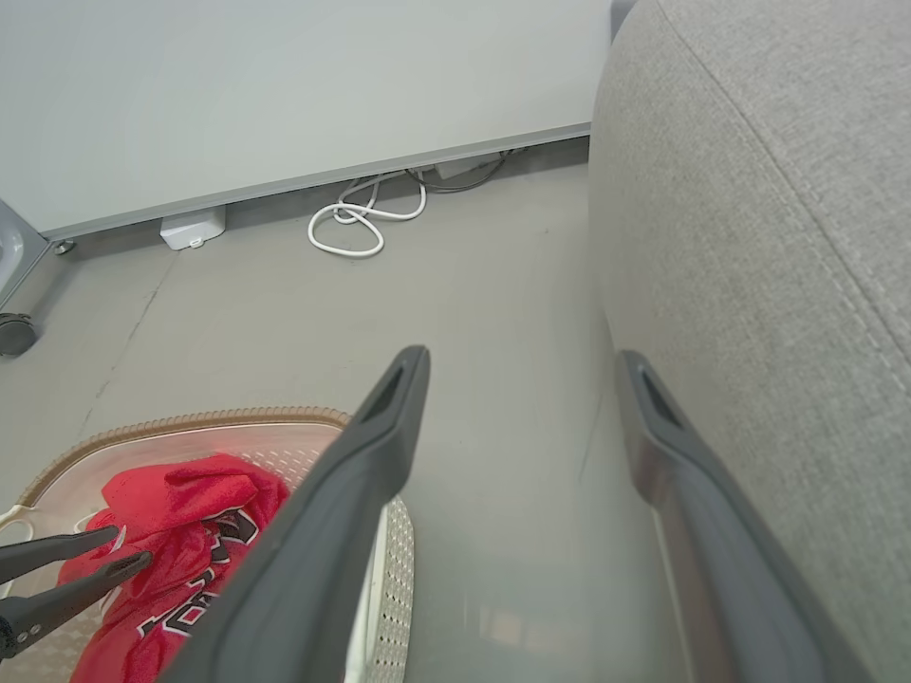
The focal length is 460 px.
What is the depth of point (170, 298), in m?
0.68
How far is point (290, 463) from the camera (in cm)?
38.4
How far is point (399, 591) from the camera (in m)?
0.32
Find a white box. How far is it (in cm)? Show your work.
Location: (192, 229)
Edge pixels: (160, 236), (224, 223)
Size in pixels = √((224 - 160)² + (236 - 223)²) = 65 px
Real size ≈ 10.0 cm
Depth = focal length × real size / size in pixels = 460 × 10.0 / 65 = 70.8 cm
